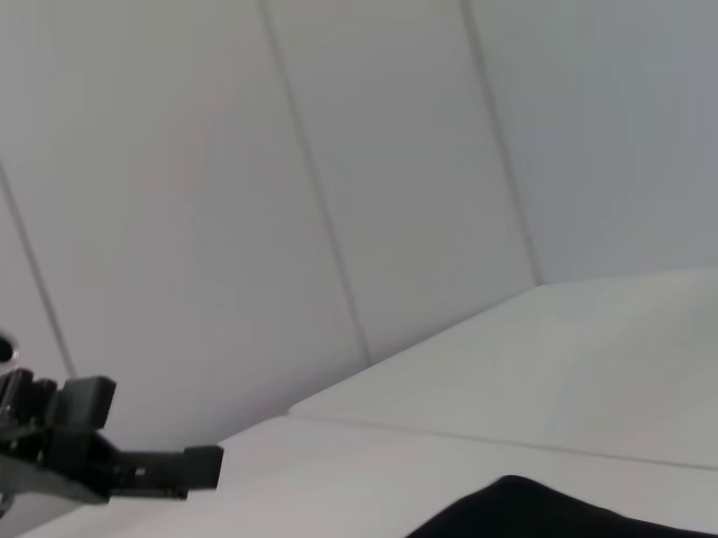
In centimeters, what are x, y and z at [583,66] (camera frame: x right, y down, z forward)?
(32.8, -30.8, 102.9)

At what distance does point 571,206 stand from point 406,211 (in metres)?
0.28

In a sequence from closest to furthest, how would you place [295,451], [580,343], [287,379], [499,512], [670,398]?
[499,512] < [670,398] < [295,451] < [580,343] < [287,379]

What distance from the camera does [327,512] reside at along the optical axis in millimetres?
540

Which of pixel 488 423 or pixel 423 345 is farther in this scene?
pixel 423 345

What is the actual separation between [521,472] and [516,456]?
30mm

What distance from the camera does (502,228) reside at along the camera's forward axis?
3.845 feet

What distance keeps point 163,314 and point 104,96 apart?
0.27m

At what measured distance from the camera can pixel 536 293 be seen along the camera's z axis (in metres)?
1.17

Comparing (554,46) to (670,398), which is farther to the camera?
(554,46)

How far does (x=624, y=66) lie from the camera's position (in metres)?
0.98

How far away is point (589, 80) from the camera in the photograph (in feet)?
3.38

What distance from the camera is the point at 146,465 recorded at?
15.69 inches

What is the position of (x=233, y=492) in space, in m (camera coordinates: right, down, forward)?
(-0.122, 0.207, 0.638)

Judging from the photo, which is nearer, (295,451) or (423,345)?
(295,451)

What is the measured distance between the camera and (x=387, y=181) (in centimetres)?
105.1

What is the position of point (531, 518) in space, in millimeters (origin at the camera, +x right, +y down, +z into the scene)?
(108, 161, 447)

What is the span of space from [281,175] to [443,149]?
0.30 meters

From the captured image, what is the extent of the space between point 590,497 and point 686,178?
0.66 metres

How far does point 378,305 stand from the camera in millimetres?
1026

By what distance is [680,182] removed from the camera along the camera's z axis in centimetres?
97.2

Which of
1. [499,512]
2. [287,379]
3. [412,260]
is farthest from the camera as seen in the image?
[412,260]

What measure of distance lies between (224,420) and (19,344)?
0.853 ft
